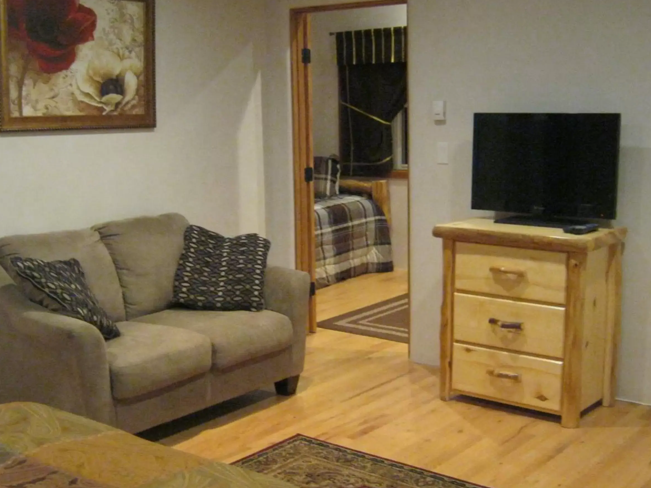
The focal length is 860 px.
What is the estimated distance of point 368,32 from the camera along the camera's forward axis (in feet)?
24.5

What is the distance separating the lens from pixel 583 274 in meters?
3.76

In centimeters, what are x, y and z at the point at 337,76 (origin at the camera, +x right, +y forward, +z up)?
(11, 779, 152)

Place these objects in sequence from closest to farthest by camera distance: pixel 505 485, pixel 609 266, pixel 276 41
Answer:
pixel 505 485, pixel 609 266, pixel 276 41

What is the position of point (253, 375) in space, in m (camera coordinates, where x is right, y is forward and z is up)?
(-0.34, 4.06, -0.62)

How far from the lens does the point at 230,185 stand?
5.10 metres

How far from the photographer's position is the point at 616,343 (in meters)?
4.13

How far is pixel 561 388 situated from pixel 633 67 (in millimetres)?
1509

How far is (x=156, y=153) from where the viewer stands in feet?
15.2

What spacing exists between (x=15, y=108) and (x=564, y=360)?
2.73 meters

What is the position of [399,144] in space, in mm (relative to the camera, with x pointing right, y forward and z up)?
(649, 7595, 881)

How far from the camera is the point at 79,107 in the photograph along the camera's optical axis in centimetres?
418

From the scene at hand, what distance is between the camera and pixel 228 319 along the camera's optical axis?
13.1 feet

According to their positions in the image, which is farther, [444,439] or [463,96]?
[463,96]

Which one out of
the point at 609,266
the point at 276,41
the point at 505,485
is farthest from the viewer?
the point at 276,41

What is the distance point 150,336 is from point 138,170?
1.17 metres

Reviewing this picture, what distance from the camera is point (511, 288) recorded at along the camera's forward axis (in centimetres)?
397

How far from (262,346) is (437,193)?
1371 mm

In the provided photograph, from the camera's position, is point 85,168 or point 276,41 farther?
point 276,41

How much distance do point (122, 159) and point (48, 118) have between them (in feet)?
1.65

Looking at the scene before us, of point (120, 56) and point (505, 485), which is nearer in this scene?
point (505, 485)

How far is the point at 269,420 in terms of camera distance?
3989mm

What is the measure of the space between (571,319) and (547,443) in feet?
1.79
